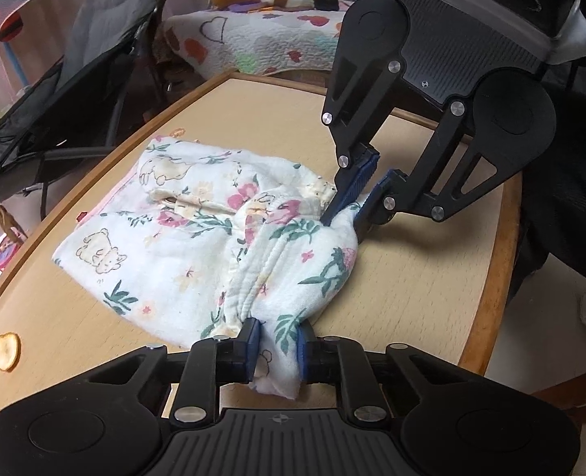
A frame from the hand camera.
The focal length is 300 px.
front-most of the garment at <187, 232>, the surface at <458, 90>: The surface at <458, 90>.
front-most of the surface at <129, 397>, the surface at <314, 188>: The surface at <129, 397>.
front-most of the surface at <171, 133>, the surface at <243, 64>: The surface at <171, 133>.
front-most of the surface at <507, 369>, the surface at <393, 373>: The surface at <393, 373>.
the surface at <129, 397> ↔ the garment at <187, 232> distance: 128 mm.
Distance (the surface at <393, 373>, the surface at <314, 188>): 132 mm.
est. distance the surface at <243, 64> to the surface at <507, 369>: 1152 mm.
